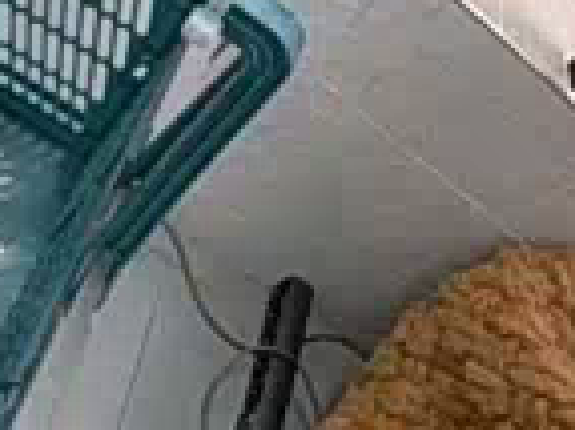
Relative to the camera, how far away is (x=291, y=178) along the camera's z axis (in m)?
1.128

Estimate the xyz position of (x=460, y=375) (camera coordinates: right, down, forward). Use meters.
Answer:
(0.191, 0.183, 1.006)

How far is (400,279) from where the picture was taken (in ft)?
4.025

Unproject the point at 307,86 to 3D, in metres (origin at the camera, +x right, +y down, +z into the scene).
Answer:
(0.019, -0.146, 1.018)

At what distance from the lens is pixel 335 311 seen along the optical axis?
51.19 inches

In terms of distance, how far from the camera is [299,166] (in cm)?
111.1

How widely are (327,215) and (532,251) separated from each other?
255 millimetres

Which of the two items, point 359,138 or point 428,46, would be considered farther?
point 359,138

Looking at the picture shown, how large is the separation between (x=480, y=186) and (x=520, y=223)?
0.252ft

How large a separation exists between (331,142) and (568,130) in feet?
0.861

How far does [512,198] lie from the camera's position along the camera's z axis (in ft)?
3.574

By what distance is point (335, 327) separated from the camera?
4.366ft

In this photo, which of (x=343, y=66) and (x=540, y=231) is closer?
(x=343, y=66)

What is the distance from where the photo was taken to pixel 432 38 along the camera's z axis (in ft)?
3.114

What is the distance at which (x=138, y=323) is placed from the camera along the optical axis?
113.2 cm

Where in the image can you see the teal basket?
(259, 30)

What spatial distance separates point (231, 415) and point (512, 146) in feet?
1.626

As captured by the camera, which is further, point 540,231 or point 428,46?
point 540,231
